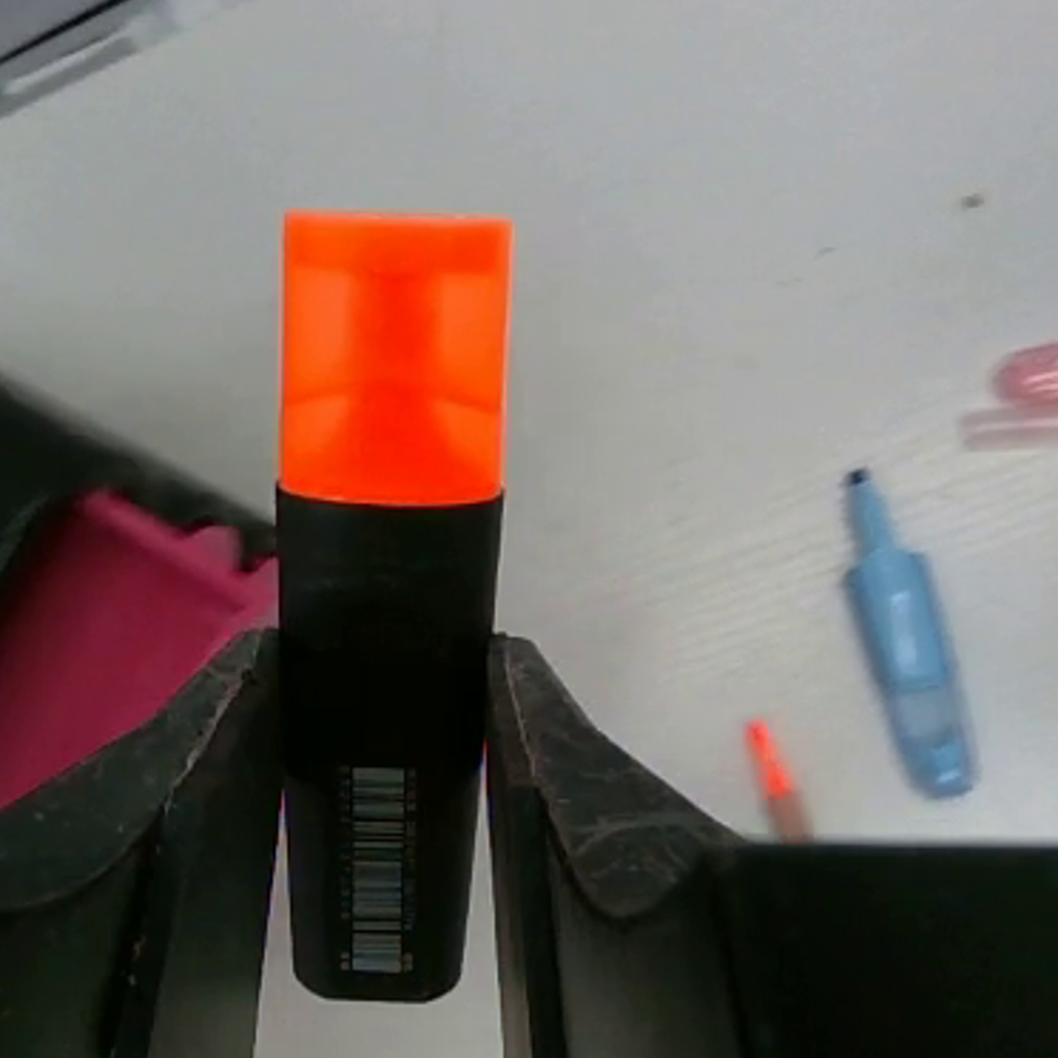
Let's figure out how wide the blue pen at (888, 581) is. [cm] 2.7
If you measured the blue pen at (888, 581) with a tape, what would you get along its longest side, in cm? 11.5
The orange-capped highlighter: how wide, in cm? 2.6
The thin orange pen at (786, 811) is how far from the camera, in cm? 38.9
which is nearer, the orange-capped highlighter or the blue pen at (888, 581) orange-capped highlighter
